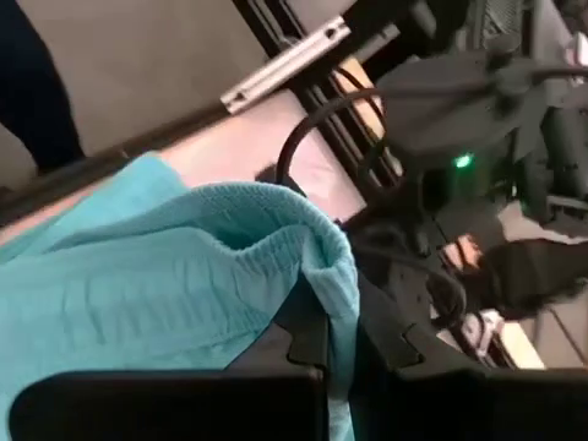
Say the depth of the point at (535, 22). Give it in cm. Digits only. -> 87.5
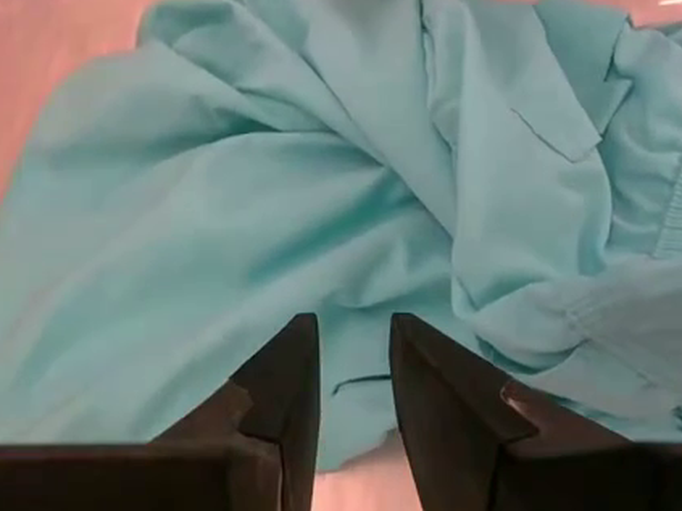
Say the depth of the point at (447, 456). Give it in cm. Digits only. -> 7.5
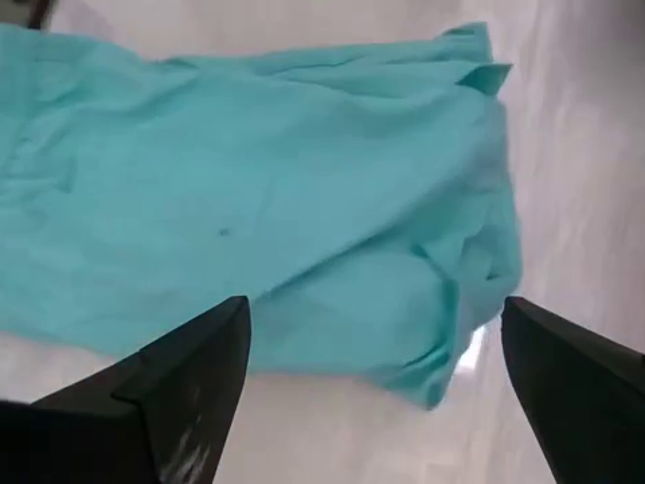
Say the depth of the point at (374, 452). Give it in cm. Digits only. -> 32.3
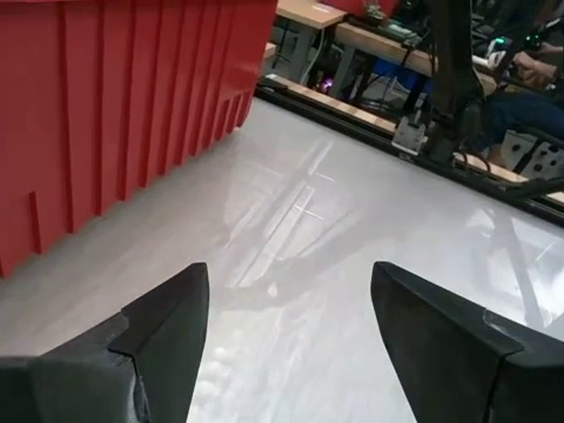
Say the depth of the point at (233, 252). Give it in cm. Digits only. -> 40.1
